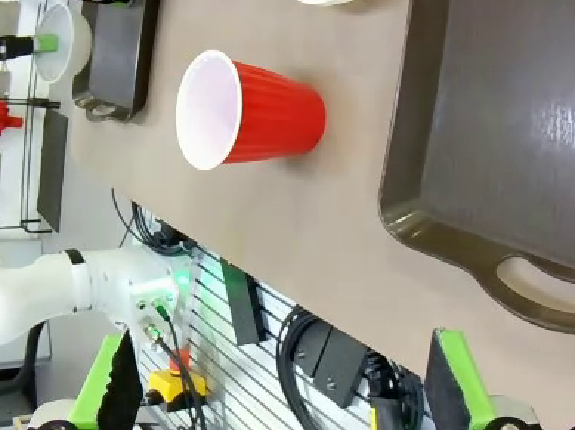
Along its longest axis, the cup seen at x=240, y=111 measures 131 mm.
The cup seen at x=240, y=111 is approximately 76 mm in width.
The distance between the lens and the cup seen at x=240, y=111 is 397 mm.
